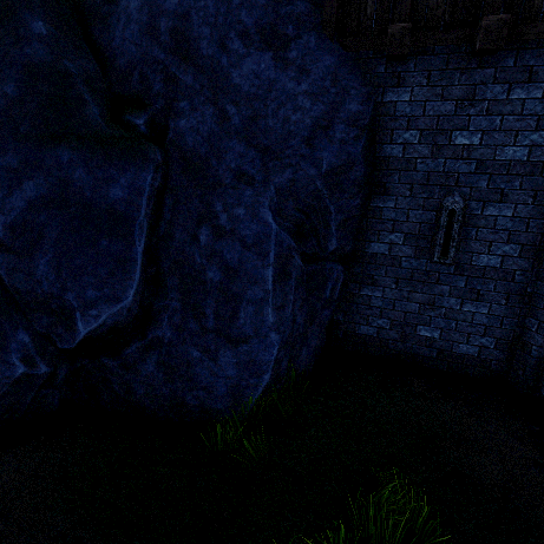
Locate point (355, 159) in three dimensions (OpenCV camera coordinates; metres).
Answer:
(1.16, -1.60, 5.48)

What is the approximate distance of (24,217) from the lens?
14.9ft

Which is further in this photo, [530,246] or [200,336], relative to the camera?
[530,246]

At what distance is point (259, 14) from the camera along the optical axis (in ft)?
16.9

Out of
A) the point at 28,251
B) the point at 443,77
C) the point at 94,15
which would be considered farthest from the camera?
the point at 94,15

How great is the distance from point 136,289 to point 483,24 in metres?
5.17

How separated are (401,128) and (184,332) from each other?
420 cm

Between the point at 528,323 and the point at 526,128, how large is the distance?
9.01 feet

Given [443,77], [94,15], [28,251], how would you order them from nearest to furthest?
[28,251] < [443,77] < [94,15]

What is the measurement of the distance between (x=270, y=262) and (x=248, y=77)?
2.60 m

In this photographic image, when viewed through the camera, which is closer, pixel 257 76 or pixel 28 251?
pixel 28 251

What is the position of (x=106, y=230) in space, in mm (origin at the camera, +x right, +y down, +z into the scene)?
(-2193, -543, 4763)

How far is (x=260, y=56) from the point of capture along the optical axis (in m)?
5.17

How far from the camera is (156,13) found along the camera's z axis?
5298 millimetres

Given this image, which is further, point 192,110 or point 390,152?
point 390,152

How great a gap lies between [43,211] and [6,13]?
9.66 ft

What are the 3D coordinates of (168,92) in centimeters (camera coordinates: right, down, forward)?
(-152, -260, 525)

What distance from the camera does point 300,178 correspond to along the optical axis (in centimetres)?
536

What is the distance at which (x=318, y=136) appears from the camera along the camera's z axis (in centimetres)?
530

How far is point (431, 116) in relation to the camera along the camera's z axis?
5364 millimetres

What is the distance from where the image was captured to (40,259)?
178 inches

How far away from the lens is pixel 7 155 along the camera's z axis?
15.1 feet

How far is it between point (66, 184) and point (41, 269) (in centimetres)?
116
